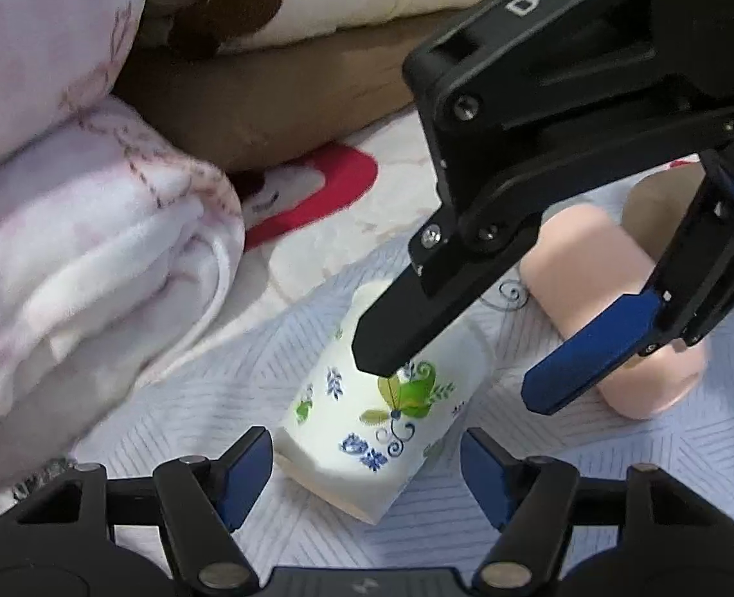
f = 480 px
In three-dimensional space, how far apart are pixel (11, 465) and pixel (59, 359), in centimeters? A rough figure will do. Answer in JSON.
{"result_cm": 7}
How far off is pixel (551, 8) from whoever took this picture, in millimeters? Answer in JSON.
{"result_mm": 64}
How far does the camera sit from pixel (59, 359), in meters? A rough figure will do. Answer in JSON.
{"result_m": 0.20}
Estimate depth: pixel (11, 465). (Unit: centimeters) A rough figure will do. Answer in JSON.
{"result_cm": 19}
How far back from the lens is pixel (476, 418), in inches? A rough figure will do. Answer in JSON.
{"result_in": 8}
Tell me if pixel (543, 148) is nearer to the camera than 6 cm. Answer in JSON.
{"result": false}
